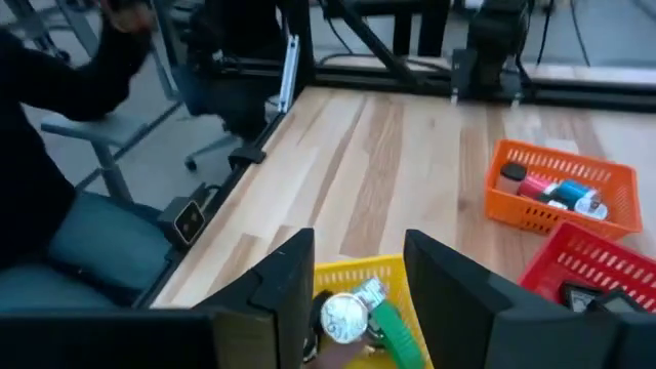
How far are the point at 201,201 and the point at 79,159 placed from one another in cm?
154.2

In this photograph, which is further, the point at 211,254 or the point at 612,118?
the point at 612,118

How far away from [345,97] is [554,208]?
0.429m

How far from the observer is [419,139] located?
1.830 feet

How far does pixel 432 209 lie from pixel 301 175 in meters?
0.197

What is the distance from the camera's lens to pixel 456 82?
0.636 m

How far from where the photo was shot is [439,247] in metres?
0.088

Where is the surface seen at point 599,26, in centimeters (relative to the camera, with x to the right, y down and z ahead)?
(248.6, -147.4, 302.8)

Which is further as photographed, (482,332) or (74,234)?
(74,234)

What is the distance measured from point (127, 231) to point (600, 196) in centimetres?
79.8

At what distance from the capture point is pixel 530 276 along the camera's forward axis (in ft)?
1.032

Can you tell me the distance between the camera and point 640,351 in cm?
3.5

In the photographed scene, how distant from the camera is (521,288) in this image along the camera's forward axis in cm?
6.7

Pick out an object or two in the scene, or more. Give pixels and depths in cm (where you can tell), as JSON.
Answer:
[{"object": "yellow basket", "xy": [359, 282]}, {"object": "silvery disc", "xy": [345, 316], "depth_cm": 26.8}]

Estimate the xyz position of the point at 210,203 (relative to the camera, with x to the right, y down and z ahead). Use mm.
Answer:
(-169, 24, 476)

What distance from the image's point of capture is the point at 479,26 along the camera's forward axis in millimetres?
551

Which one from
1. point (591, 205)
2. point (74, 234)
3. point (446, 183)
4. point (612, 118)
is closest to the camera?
point (591, 205)

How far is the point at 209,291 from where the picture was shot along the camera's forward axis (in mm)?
376
